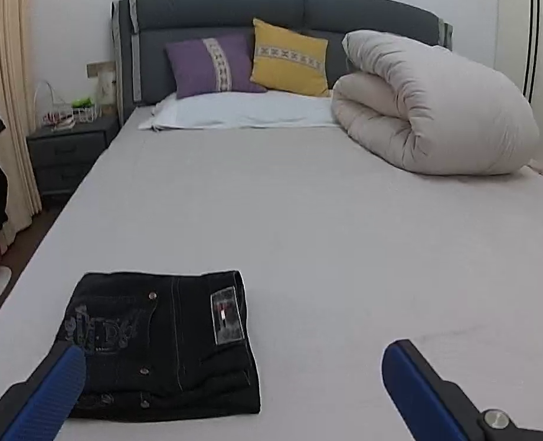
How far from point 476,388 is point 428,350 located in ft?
0.340

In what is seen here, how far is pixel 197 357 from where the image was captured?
444 millimetres

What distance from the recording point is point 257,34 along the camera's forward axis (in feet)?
6.161

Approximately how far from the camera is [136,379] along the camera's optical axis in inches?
15.92

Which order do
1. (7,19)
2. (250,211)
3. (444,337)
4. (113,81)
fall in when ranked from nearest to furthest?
(444,337) < (250,211) < (7,19) < (113,81)

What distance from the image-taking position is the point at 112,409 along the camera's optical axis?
0.376 m

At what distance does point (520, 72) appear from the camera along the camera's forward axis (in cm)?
218.7

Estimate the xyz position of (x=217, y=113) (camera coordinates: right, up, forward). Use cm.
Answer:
(-24.6, 50.6, 166.8)

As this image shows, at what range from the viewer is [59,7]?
1806 millimetres

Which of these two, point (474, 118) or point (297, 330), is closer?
point (297, 330)

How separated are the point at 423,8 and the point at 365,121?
59.24 inches

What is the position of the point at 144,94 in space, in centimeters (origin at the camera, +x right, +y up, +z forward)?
(-74.2, 76.7, 201.4)

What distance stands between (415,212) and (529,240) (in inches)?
13.99

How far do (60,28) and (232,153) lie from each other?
5.573 feet

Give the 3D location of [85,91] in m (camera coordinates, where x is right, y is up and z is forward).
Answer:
(-1.198, 0.869, 2.087)

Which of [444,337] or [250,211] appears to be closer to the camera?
[444,337]

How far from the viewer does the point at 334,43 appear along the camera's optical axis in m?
2.088

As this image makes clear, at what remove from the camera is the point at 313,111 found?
177.6cm

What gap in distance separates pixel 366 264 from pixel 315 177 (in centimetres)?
46.5

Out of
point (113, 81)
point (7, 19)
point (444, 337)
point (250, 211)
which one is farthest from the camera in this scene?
point (113, 81)

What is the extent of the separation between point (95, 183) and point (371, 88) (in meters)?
1.084

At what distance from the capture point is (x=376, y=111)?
138.1cm

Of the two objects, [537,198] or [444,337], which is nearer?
[444,337]
